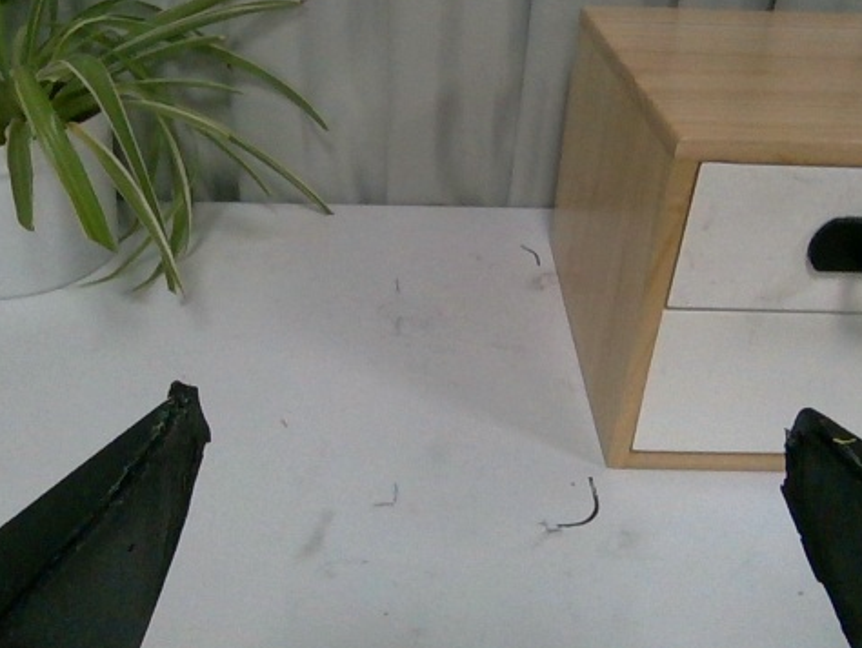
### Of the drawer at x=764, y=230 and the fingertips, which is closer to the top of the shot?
The drawer at x=764, y=230.

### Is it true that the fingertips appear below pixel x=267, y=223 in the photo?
Yes.

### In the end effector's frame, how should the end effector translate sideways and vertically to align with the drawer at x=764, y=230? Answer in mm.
155 millimeters to the right, then 93 millimeters down.

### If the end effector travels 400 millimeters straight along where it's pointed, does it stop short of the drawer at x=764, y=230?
No.

